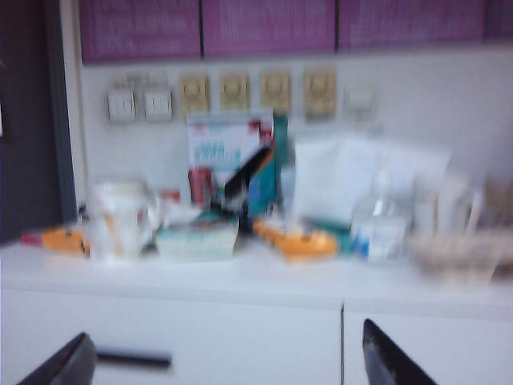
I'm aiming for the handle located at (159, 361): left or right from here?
left
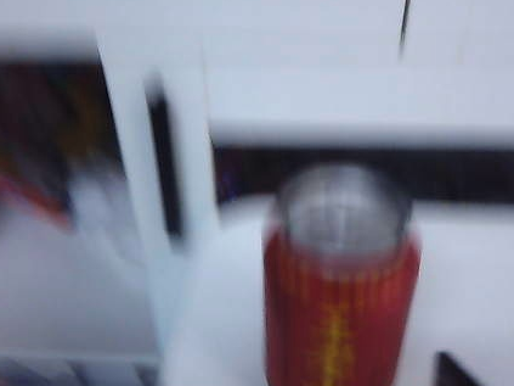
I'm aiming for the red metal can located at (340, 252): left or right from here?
right
